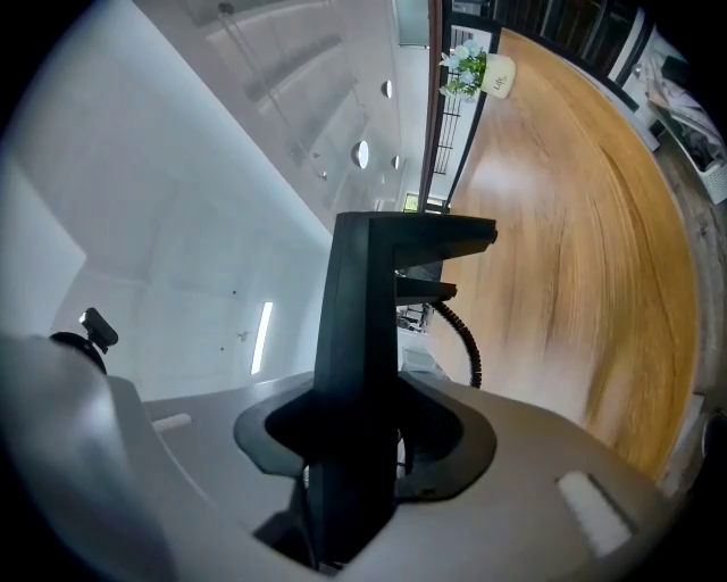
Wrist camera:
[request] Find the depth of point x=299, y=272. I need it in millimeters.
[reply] 3472
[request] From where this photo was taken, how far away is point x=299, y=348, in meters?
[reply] 3.665
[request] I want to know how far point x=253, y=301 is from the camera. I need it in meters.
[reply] 2.859
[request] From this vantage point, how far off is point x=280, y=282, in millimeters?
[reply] 3188
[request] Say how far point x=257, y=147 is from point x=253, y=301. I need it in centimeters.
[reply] 264.4
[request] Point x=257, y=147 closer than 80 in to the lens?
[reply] Yes.
